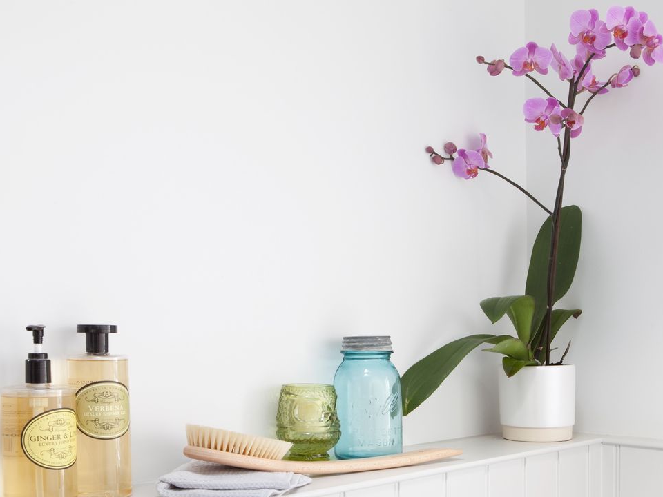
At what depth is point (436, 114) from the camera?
4.36 ft

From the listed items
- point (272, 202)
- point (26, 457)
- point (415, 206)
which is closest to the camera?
point (26, 457)

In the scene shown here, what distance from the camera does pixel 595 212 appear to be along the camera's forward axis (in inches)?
54.1

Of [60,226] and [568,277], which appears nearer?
[60,226]

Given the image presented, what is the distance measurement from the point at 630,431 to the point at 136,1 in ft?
3.42

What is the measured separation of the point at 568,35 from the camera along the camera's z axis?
144 cm

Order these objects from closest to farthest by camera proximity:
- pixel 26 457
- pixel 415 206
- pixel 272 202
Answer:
pixel 26 457 → pixel 272 202 → pixel 415 206

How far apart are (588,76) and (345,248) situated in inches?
20.4

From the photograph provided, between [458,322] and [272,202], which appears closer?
[272,202]

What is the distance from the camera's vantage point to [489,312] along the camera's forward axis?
1.23 m

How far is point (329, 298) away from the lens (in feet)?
3.73

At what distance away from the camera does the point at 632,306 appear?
4.27 ft

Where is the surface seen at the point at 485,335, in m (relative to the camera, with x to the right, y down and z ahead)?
(0.26, 0.15, 1.27)

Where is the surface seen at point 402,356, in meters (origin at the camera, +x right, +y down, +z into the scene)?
(0.12, 0.18, 1.24)

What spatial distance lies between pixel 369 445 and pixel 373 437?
0.01 metres

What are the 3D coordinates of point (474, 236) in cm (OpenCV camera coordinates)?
(26, -2, 139)

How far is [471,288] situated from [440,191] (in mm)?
187

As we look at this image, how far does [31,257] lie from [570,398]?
88cm

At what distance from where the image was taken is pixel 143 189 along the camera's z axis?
37.0 inches

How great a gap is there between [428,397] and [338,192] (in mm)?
346

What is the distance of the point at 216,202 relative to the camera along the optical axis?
101 centimetres

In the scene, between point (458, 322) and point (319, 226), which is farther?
point (458, 322)

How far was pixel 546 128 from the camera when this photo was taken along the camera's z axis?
1.45 meters
